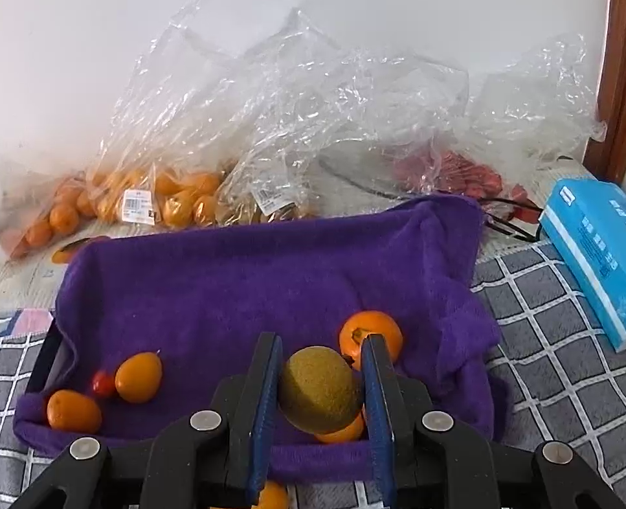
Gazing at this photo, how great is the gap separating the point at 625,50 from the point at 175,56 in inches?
21.90

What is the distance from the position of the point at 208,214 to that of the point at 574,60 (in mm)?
437

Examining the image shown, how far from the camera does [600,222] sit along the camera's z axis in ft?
0.86

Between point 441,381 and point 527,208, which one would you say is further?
point 527,208

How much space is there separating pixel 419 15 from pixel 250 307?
365mm

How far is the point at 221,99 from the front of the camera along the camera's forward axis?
0.39 m

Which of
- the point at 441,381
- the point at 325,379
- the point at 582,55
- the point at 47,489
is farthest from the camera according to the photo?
the point at 582,55

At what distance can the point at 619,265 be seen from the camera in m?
0.24

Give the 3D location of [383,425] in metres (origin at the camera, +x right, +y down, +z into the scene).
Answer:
(0.015, 0.037, 0.079)

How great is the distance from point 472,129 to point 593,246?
196 millimetres

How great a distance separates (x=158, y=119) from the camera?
38.6 centimetres

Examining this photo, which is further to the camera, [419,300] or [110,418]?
[419,300]

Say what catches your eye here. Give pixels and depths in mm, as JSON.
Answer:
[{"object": "towel", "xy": [250, 276], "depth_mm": 348}, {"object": "checked blanket", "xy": [606, 419], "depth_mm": 201}, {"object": "blue tissue pack", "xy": [615, 260], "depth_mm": 240}, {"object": "brown-green round fruit", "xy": [319, 390], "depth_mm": 102}]

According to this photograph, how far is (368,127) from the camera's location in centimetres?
32.8

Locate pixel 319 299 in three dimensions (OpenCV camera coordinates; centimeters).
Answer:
(0.5, 3.6, 32.1)

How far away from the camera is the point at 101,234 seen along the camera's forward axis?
1.398 ft

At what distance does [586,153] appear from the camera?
49.3 cm

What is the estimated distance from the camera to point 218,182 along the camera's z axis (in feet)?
1.40
